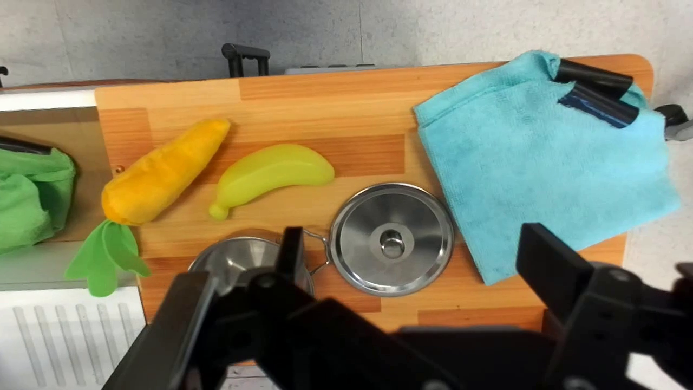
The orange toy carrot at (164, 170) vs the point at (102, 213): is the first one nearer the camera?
yes
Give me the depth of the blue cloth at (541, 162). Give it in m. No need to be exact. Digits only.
0.28
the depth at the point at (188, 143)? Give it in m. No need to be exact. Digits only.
0.28
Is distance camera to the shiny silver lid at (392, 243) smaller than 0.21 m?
no
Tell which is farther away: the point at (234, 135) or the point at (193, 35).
point at (193, 35)
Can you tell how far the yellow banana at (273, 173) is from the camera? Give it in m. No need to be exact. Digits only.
0.28
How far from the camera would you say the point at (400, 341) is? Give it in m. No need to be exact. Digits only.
0.08
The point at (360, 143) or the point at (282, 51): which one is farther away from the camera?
point at (282, 51)
